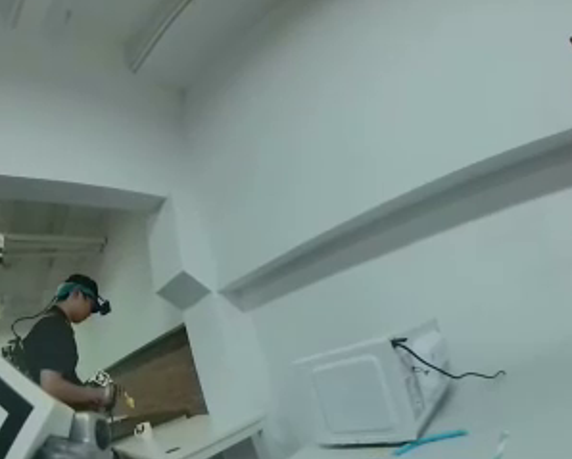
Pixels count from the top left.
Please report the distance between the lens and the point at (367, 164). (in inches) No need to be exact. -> approximately 45 in
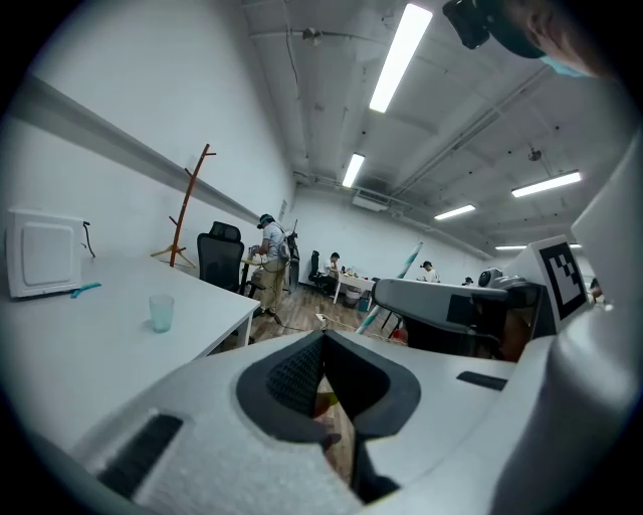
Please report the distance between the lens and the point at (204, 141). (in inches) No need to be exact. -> approximately 37 in
